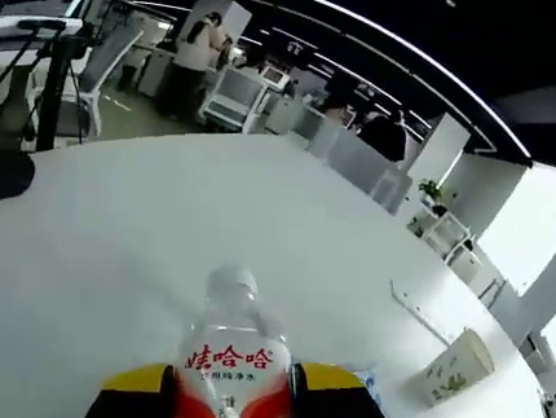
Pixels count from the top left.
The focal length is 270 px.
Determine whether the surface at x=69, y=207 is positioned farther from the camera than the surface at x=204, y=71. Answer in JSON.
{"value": false}
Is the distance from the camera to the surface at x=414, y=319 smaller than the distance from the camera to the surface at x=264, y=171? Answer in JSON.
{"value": true}
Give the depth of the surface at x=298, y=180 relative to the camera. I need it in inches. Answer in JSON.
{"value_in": 23.4}
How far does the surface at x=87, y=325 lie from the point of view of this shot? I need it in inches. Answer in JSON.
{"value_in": 4.8}
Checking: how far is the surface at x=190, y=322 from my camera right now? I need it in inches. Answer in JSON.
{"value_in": 6.6}
